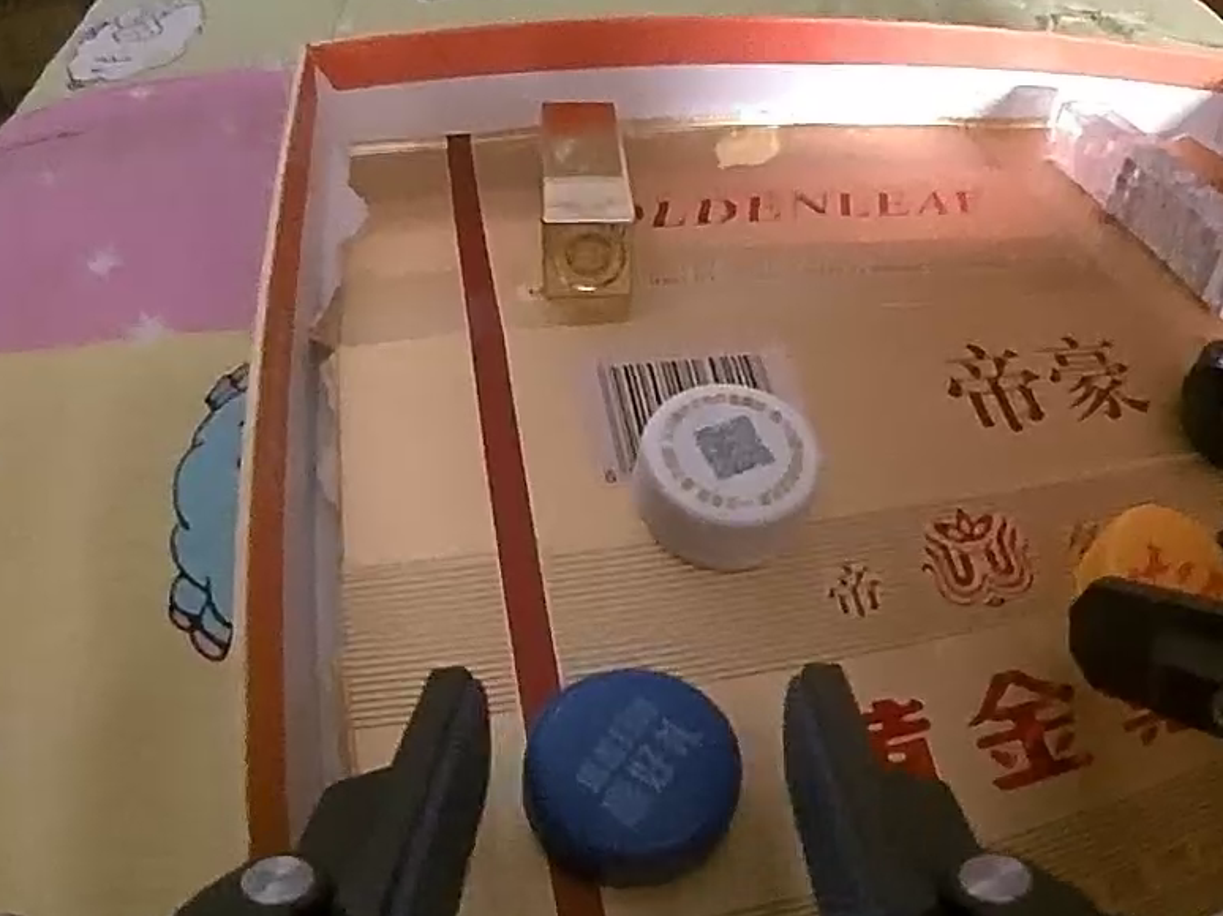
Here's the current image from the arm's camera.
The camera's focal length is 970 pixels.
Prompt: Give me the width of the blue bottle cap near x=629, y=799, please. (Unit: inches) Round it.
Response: 1 inch

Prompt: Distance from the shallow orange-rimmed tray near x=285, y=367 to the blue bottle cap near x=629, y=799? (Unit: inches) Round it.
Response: 4 inches

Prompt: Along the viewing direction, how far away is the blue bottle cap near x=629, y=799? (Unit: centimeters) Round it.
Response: 12 centimeters

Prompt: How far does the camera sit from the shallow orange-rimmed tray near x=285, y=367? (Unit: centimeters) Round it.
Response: 16 centimeters

